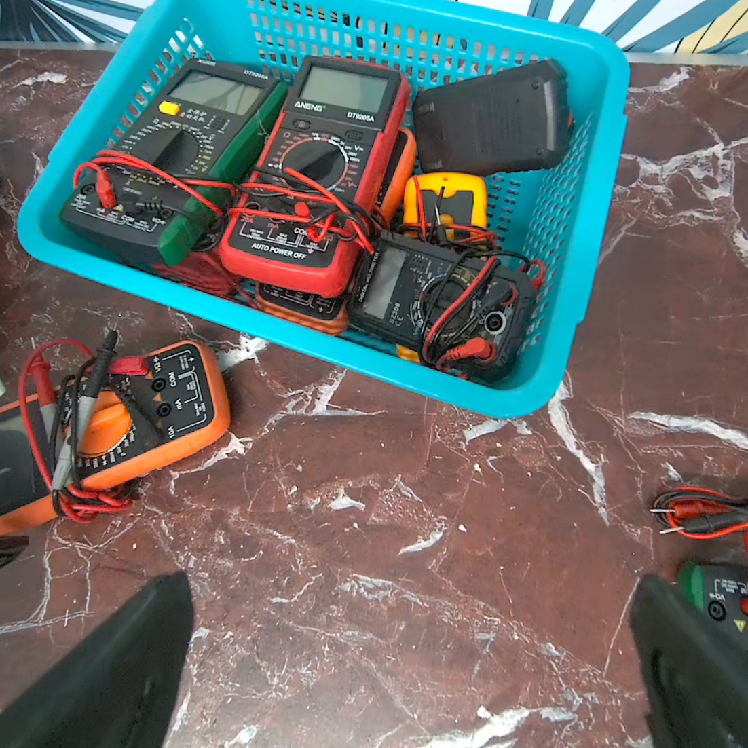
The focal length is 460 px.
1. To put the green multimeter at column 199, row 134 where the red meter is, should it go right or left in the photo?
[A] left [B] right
[B]
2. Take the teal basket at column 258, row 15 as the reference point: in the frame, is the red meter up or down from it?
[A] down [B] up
[A]
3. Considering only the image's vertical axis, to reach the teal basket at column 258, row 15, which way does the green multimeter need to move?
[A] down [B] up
[B]
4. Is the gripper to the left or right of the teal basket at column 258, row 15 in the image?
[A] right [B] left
[A]
